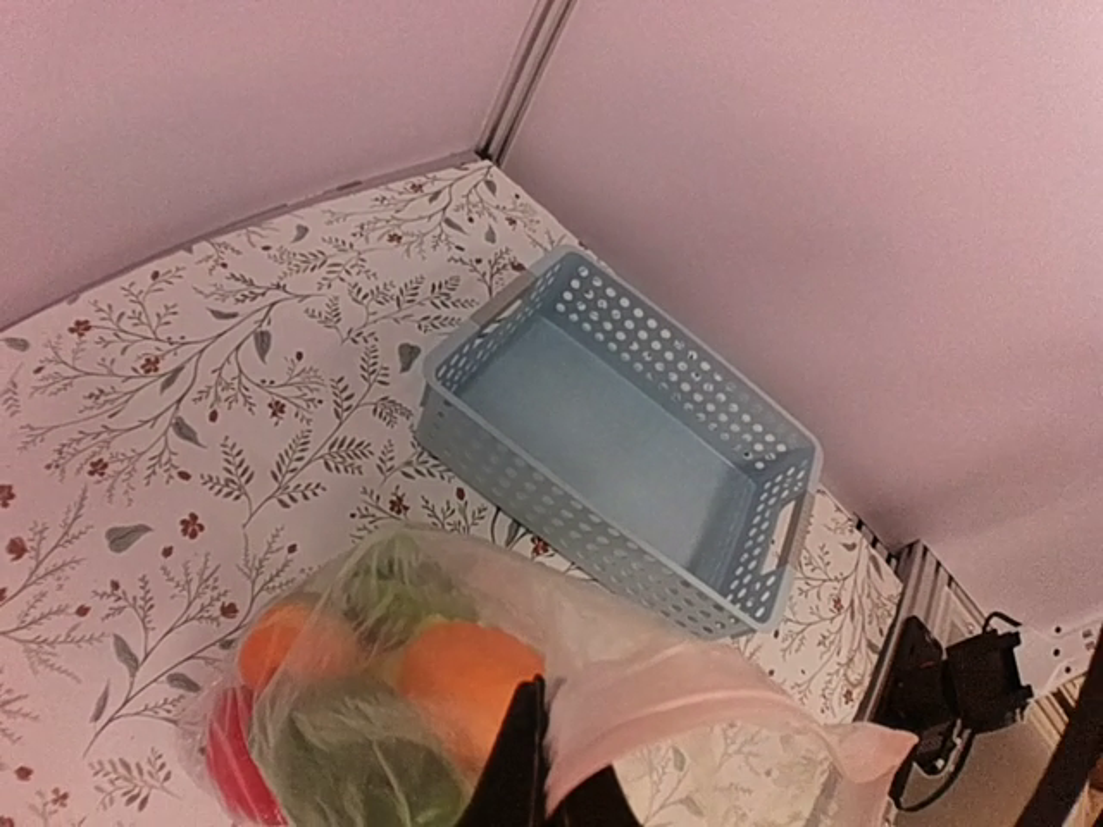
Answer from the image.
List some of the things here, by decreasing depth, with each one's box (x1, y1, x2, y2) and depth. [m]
1. blue plastic basket: [417, 248, 820, 637]; 0.504 m
2. orange fruit: [238, 603, 360, 693]; 0.236 m
3. orange fruit: [396, 620, 545, 774]; 0.227 m
4. red fruit: [205, 687, 288, 827]; 0.208 m
5. green vegetable: [250, 677, 469, 827]; 0.203 m

